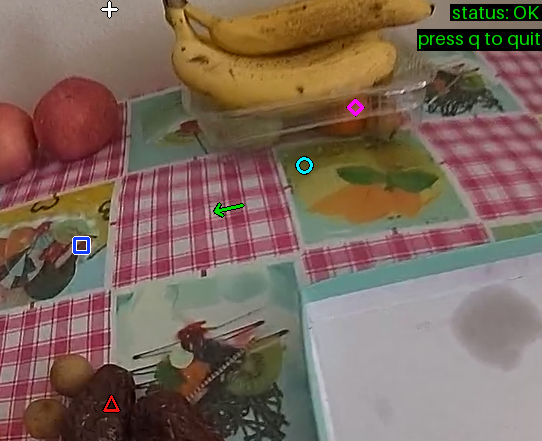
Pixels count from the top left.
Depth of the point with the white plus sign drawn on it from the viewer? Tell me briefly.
Maybe 42.1cm.

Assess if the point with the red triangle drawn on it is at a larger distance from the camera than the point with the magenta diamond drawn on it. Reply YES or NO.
NO.

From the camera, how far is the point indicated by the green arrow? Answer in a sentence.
The depth is 33.2cm.

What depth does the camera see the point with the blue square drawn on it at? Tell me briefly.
Looks like 33.1cm.

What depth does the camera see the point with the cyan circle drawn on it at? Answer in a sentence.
It's roughly 36.0cm from the lens.

